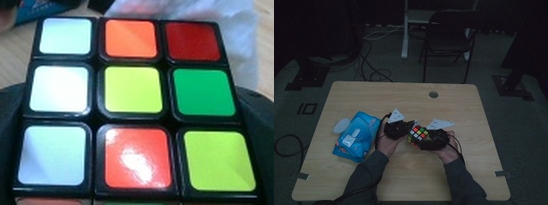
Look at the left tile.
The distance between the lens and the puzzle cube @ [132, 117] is 8.4 centimetres.
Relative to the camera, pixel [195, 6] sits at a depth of 10.2 centimetres.
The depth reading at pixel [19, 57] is 24.9 centimetres.
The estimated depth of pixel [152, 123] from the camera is 8.5 centimetres.
